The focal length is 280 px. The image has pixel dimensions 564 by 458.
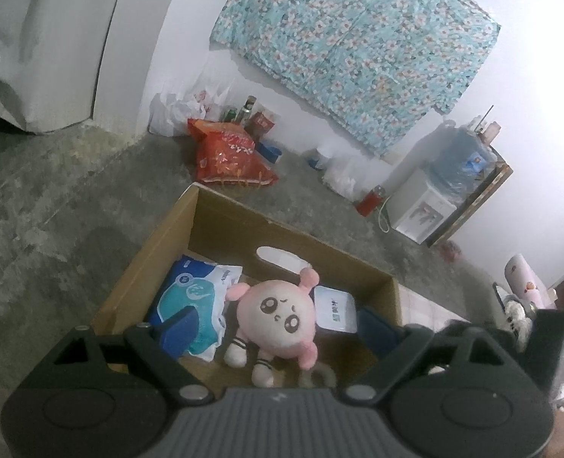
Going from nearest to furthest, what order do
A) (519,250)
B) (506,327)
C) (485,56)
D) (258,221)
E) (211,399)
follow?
(211,399) < (258,221) < (506,327) < (485,56) < (519,250)

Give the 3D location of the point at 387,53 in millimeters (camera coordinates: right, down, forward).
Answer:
(572, -958, 1244)

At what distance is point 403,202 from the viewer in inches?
63.98

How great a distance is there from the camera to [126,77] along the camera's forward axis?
3.179 feet

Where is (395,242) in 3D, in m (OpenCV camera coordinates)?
(0.660, 0.072, 1.558)

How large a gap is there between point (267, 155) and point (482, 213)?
148.2 cm

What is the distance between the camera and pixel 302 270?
0.362 meters

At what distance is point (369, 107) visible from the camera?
146.1 cm

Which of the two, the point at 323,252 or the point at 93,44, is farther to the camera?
the point at 93,44

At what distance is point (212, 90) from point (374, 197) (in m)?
1.065

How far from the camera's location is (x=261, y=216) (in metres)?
0.348

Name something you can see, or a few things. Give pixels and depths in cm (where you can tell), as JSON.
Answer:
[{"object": "red snack bag", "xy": [226, 154], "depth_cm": 114.0}, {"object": "white tissue pack", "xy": [334, 307], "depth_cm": 35.3}, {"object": "water dispenser", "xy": [441, 187]}, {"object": "open cardboard box", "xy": [222, 216], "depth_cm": 35.3}, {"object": "pink plush toy", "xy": [281, 321], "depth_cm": 30.1}, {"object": "blue-and-white tissue pack", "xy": [194, 302]}]

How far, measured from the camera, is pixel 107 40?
851mm

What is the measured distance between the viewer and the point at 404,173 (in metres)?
1.658

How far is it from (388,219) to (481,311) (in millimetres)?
967

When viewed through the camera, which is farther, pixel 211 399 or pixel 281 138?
pixel 281 138

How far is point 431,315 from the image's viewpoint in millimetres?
520

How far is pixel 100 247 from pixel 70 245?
106 mm
